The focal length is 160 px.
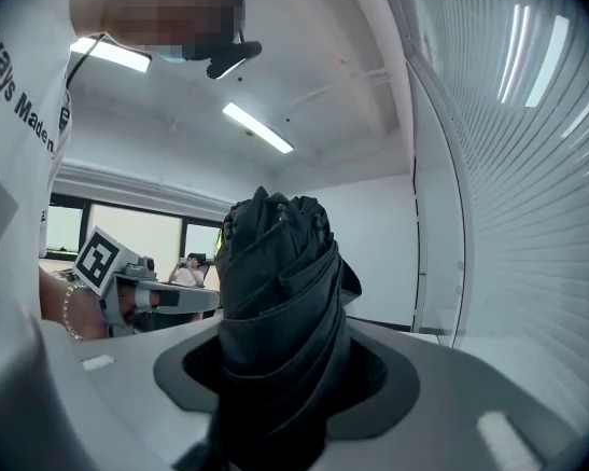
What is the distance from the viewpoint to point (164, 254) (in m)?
2.436

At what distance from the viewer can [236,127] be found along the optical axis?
244.0 cm

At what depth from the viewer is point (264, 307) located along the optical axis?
6.8 cm

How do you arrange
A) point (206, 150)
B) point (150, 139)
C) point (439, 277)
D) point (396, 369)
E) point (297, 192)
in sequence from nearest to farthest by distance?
1. point (396, 369)
2. point (439, 277)
3. point (150, 139)
4. point (206, 150)
5. point (297, 192)

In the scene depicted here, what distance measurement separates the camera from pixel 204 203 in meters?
2.565

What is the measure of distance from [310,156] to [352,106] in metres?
1.319

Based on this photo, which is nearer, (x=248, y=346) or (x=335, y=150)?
(x=248, y=346)

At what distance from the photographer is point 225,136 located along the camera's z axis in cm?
261.3

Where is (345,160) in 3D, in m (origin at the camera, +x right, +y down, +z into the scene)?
(0.986, -1.467, 2.958)

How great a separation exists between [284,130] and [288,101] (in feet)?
2.048

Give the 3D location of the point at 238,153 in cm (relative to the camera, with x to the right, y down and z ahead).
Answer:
(-117.6, -174.7, 315.8)

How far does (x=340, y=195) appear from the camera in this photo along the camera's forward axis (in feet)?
9.642

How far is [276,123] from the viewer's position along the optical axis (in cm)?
244.8

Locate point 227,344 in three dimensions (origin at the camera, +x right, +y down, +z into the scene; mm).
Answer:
(-33, 54, 68)

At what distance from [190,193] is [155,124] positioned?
1.387 metres

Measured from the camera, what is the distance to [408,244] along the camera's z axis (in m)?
2.155

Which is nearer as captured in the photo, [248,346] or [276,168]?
[248,346]

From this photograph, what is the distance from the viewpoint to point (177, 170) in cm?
223.5

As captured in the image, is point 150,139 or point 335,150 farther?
point 335,150

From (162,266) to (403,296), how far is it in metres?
4.023

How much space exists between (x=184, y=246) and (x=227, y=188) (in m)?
1.403

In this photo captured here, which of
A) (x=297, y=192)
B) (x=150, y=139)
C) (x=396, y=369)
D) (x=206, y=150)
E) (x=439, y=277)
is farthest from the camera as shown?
(x=297, y=192)

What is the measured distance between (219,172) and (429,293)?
139.48 inches
